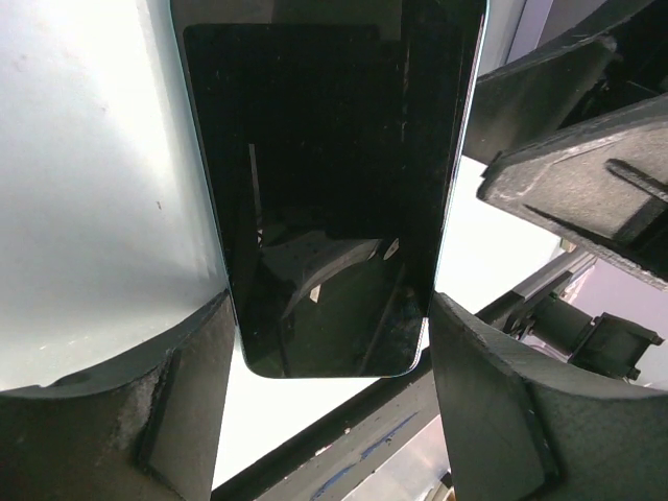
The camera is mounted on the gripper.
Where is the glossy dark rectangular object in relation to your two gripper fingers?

Between them

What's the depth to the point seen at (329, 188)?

118 mm.

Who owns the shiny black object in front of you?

Can't tell from the photo

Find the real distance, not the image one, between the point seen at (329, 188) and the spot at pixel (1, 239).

80 mm.

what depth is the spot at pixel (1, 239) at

92 mm.

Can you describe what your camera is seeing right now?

Your two dark gripper fingers are at the bottom of the view, on either side of a glossy black rectangular object with rounded corners. Behind it is a pale, shiny surface with a dark edge. Dark, scuffed parts stick in from the upper right.

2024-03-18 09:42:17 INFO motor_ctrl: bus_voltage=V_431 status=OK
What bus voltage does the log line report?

V_431

